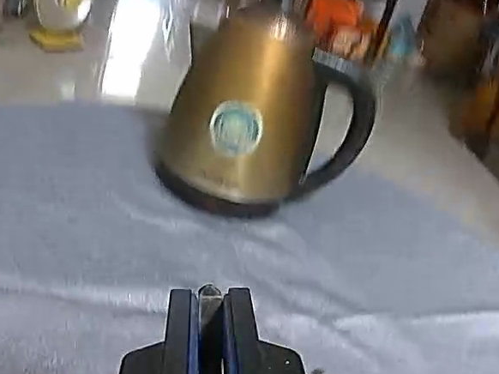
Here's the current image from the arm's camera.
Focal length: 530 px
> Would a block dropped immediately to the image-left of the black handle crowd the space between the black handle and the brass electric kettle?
yes
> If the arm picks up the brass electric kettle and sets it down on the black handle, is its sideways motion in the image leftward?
no
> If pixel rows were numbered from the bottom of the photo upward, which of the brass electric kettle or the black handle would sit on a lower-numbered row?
the brass electric kettle
